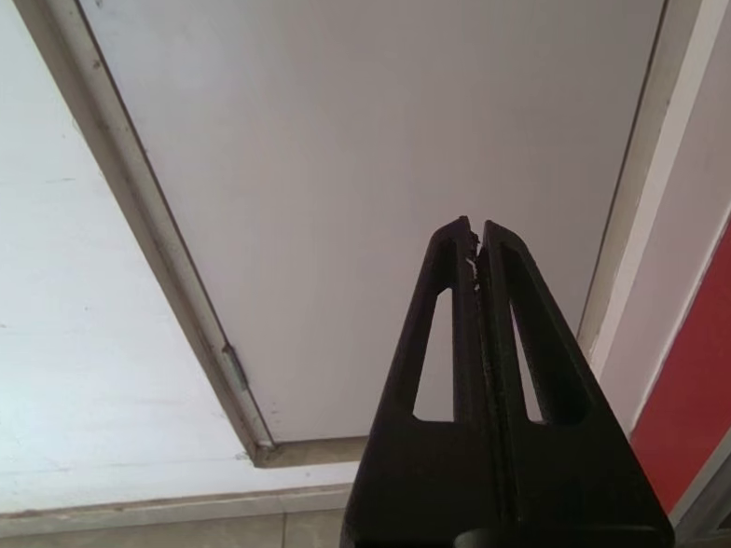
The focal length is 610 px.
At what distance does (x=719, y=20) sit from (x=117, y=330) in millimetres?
788

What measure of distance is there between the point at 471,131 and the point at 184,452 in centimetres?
79.4

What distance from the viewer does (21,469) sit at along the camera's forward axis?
1.16 meters

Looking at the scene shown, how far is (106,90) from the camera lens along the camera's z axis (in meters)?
0.60

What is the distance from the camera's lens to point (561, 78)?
0.57 m

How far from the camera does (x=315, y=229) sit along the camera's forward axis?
73.0 cm

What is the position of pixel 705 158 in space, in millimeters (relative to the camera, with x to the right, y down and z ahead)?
(345, -117, 581)

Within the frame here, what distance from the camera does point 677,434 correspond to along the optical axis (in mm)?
794

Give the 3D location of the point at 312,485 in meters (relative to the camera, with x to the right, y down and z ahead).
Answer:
(-0.097, 0.409, 1.193)

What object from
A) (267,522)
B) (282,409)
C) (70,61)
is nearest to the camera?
(70,61)

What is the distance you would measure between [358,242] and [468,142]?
0.628ft

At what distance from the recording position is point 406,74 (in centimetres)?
57.4

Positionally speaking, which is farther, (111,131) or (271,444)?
(271,444)

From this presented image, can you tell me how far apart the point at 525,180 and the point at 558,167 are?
0.124ft

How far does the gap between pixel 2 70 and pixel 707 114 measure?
0.65 m

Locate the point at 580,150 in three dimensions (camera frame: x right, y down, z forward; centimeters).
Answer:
(23.0, -13.2, 62.5)

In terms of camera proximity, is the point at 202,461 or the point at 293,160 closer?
the point at 293,160

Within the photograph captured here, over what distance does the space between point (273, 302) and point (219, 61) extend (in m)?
0.35

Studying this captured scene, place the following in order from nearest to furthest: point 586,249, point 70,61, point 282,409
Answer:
point 70,61, point 586,249, point 282,409

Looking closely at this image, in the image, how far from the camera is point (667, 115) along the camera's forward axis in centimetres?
58.3

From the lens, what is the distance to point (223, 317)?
0.87 meters

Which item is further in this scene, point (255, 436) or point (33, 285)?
point (255, 436)

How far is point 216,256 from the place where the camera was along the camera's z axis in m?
0.78
